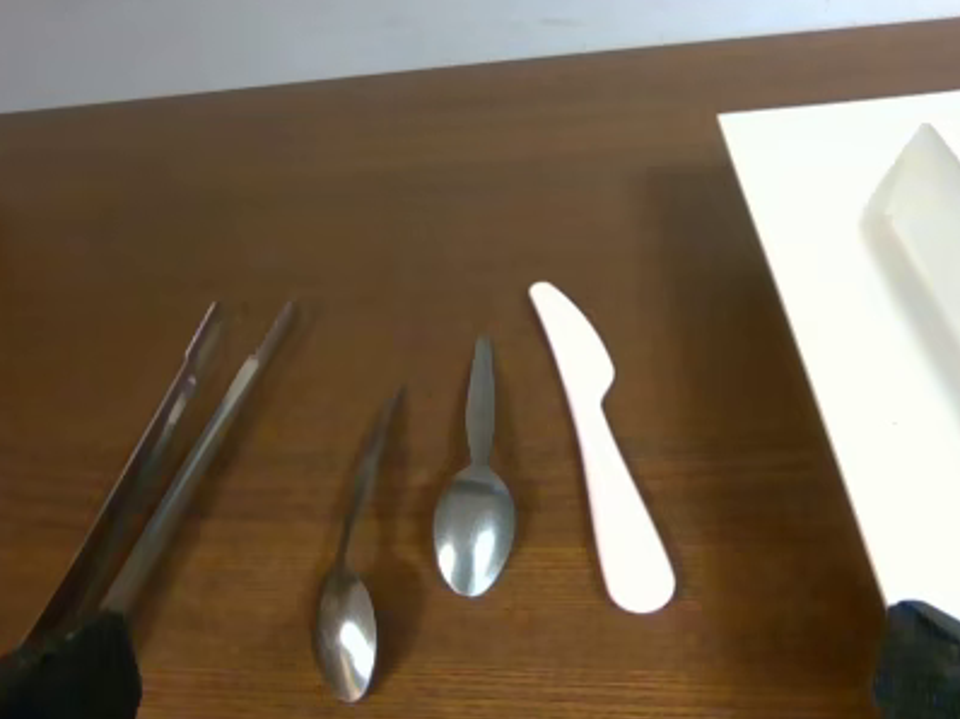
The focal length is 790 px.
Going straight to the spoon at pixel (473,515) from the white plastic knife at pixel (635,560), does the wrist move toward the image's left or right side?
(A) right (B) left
(B) left
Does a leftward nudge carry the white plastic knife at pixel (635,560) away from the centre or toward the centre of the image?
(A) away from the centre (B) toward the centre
(B) toward the centre
